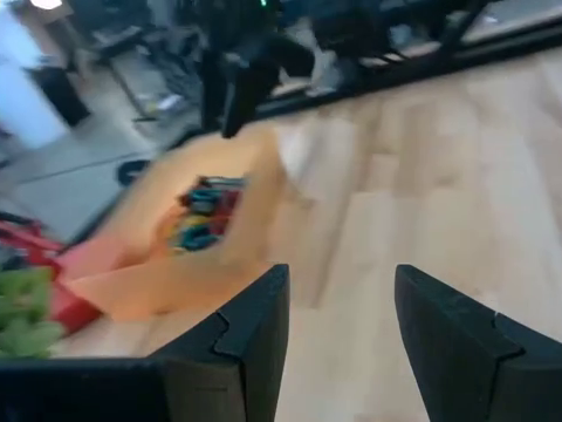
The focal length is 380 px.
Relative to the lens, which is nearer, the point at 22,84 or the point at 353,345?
the point at 353,345

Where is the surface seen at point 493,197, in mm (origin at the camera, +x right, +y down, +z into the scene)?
(188, -12, 321)

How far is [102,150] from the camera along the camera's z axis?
14.240ft

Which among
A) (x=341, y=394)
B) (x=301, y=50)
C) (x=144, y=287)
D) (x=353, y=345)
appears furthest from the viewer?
(x=144, y=287)

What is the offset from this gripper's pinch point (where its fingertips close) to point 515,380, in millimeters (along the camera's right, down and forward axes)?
(16, 4, -57)

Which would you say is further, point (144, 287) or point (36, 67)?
point (36, 67)

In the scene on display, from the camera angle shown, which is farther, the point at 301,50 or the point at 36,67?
the point at 36,67

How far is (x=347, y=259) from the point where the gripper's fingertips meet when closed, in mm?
232

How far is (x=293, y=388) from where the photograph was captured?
0.26 metres

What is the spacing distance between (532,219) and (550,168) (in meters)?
0.07

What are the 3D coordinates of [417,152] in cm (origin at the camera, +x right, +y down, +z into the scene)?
(15.7, -6.7, 42.7)

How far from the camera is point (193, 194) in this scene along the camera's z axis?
0.52m

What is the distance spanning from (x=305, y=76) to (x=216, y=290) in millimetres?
210

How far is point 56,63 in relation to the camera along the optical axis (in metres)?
4.79

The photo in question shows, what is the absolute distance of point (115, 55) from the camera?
14.540ft

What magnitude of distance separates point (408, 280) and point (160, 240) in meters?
0.44

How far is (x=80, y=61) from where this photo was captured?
4.83m

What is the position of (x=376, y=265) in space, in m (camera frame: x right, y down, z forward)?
(0.081, 0.046, 0.315)

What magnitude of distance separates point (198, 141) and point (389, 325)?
23.72 inches

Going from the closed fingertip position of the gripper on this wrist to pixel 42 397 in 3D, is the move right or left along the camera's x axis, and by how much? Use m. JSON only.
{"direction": "left", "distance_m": 0.040}

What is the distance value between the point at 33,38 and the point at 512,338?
18.890 ft

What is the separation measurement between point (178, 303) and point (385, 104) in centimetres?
40.6

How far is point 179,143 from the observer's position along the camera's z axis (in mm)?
778

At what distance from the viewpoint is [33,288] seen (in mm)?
302

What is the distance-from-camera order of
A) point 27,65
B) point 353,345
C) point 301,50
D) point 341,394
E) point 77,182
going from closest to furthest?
1. point 341,394
2. point 353,345
3. point 301,50
4. point 77,182
5. point 27,65

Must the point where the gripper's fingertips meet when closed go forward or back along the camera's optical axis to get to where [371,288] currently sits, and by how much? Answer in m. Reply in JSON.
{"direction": "forward", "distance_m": 0.188}

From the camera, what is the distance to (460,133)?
424 millimetres
